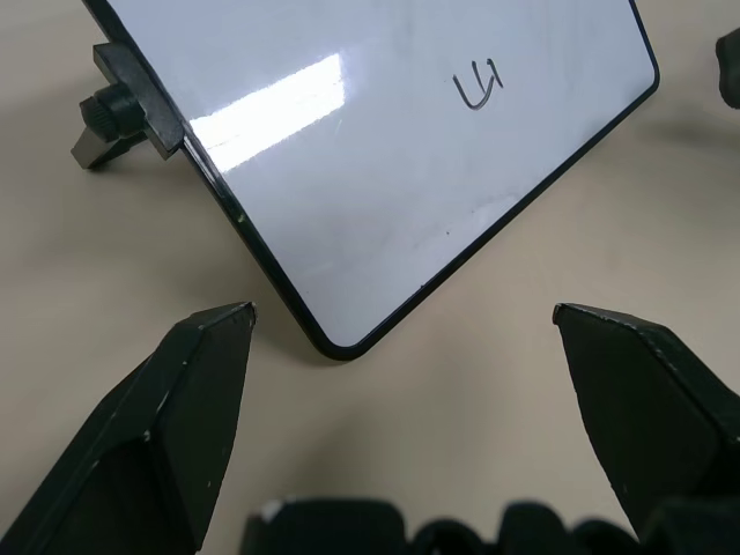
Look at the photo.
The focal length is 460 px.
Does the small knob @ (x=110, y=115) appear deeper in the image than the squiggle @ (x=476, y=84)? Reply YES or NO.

NO.

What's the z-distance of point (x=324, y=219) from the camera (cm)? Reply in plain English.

In camera coordinates, point (x=324, y=219) has a depth of 12.7 centimetres.

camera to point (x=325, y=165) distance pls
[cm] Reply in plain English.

Along the camera's viewing axis, point (x=325, y=165) is 12.9 centimetres out.

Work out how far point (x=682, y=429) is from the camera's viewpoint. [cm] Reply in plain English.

The depth of point (x=682, y=429) is 6.4 centimetres.

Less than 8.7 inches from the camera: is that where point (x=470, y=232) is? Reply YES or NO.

YES.

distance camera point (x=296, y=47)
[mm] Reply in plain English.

From the viewpoint of this photo, point (x=296, y=47) is 127 millimetres away.

